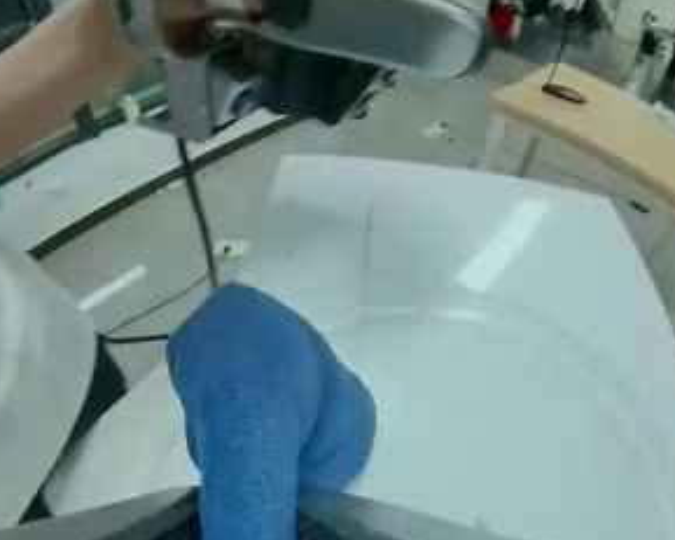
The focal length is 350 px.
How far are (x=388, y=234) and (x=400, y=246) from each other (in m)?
0.01

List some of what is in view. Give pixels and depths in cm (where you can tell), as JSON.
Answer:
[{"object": "cloth", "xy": [255, 407]}, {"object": "plate", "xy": [566, 428], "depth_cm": 15.1}]

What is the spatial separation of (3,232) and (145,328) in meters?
1.03

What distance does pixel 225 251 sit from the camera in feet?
5.43

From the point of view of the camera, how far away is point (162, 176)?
1.92 metres

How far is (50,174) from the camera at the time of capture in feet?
4.87

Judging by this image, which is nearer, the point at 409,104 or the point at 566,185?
the point at 566,185

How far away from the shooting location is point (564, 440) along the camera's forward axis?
0.15m

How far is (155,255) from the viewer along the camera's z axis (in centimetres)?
160.0

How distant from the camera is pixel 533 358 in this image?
0.574 ft

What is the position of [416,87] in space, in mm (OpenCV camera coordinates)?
(727, -1581, 2990)

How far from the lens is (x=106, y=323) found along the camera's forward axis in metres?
1.33

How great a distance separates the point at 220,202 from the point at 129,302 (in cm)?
77.7

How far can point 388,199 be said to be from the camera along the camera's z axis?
0.868ft

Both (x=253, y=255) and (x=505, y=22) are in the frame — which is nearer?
(x=253, y=255)

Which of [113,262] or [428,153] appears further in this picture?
[428,153]

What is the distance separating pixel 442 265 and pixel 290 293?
97 mm

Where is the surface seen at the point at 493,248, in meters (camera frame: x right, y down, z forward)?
(0.106, -0.015, 0.238)
